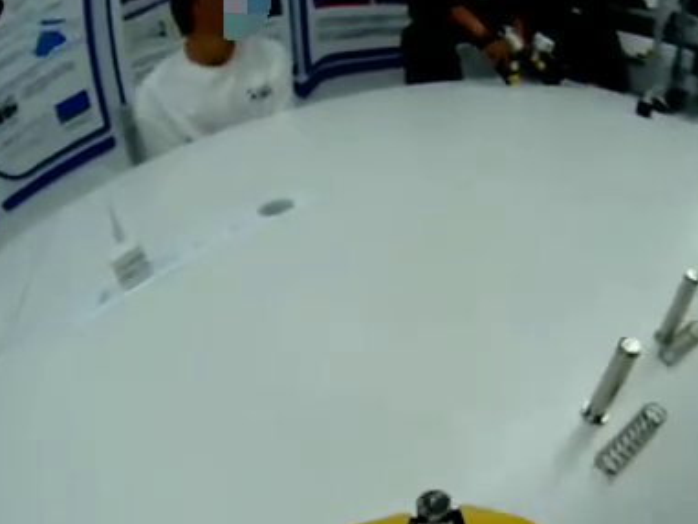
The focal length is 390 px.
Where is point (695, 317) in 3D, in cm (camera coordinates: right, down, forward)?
(26.7, 3.1, 21.3)

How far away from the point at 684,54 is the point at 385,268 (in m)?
3.266

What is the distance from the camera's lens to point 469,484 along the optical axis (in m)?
0.154

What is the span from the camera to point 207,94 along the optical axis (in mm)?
921

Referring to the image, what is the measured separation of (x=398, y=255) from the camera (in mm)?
322

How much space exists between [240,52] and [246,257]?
2.762 ft

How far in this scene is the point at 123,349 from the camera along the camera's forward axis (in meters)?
0.277

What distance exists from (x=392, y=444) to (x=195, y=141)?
2.914 feet

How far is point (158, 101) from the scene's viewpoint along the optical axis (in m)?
0.877

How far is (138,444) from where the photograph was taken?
200mm

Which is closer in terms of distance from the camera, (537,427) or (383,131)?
(537,427)

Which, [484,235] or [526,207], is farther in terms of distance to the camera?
[526,207]

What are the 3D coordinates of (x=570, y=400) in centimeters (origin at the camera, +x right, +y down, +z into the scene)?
(12.3, 7.5, 18.2)

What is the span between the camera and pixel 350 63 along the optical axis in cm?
216.0

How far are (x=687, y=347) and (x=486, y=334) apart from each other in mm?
150

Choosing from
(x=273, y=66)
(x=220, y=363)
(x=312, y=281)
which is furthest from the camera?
(x=273, y=66)

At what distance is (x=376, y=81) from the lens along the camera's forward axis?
2301 mm

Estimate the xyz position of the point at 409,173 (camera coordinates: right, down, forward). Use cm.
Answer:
(7.2, -11.3, 47.7)

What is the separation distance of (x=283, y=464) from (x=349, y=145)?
51.6cm

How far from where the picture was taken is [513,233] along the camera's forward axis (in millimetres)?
333

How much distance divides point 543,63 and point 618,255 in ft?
4.201

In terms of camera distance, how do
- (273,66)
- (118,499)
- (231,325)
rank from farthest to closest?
(273,66) → (231,325) → (118,499)
